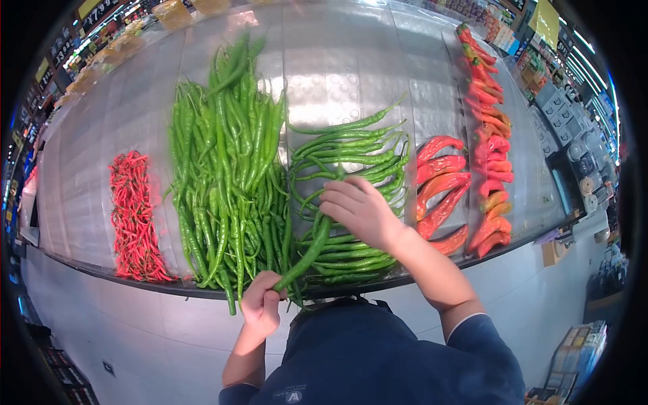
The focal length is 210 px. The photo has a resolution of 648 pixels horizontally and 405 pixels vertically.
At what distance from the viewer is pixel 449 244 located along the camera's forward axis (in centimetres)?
50.6

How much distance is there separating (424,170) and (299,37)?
0.49 meters

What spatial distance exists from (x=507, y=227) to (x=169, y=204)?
112.2cm

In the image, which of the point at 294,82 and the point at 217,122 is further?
the point at 294,82

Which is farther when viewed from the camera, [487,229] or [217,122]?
[487,229]

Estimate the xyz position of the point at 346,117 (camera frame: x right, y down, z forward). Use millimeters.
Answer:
(62, -221, 475)

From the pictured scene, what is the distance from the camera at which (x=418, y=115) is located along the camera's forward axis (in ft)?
1.59

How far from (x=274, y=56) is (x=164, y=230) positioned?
0.58 metres

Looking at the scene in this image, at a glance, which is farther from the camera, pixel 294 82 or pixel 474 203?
pixel 474 203

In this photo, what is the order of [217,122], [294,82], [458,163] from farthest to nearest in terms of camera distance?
[458,163], [294,82], [217,122]

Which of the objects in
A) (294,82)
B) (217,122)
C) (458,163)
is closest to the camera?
(217,122)

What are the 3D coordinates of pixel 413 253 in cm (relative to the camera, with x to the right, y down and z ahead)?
(14.5, 7.5, 29.9)

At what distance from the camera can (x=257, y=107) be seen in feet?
1.36

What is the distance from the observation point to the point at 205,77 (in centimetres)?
40.2

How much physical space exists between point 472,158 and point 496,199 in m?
0.18

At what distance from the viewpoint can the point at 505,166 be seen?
1.634ft

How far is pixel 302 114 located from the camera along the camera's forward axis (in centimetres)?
45.8

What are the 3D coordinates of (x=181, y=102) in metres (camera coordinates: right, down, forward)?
(-0.368, -0.275, 0.400)

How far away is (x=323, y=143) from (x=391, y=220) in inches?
9.34

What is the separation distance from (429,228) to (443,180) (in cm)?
13.9

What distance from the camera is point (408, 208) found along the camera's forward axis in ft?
1.61

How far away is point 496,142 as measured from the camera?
18.35 inches

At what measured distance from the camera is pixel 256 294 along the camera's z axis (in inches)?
10.32
